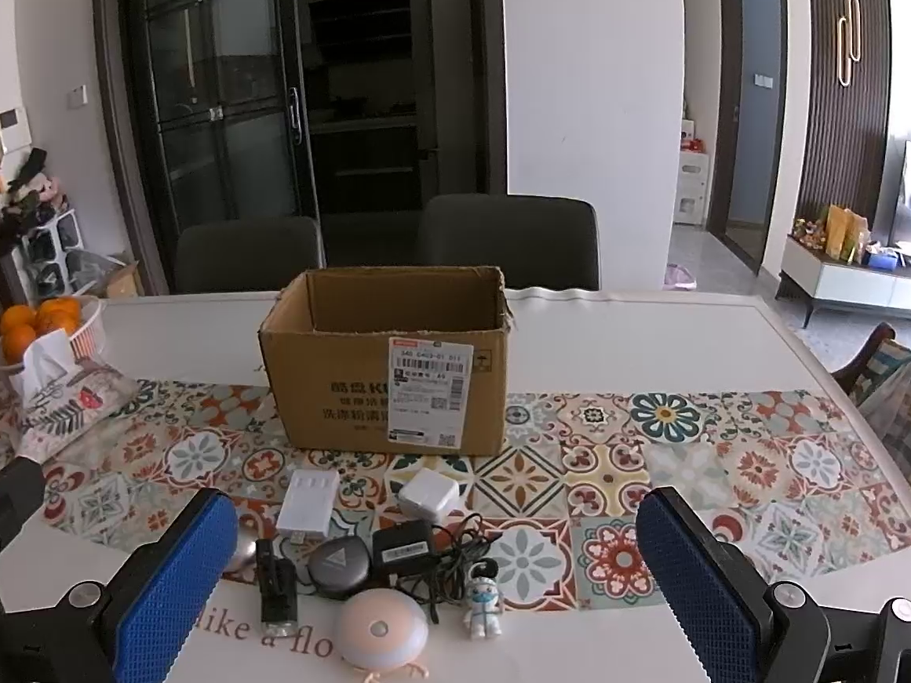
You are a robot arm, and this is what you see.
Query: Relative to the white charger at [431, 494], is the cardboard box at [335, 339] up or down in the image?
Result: up
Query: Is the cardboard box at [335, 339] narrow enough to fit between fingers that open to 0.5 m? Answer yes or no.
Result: yes
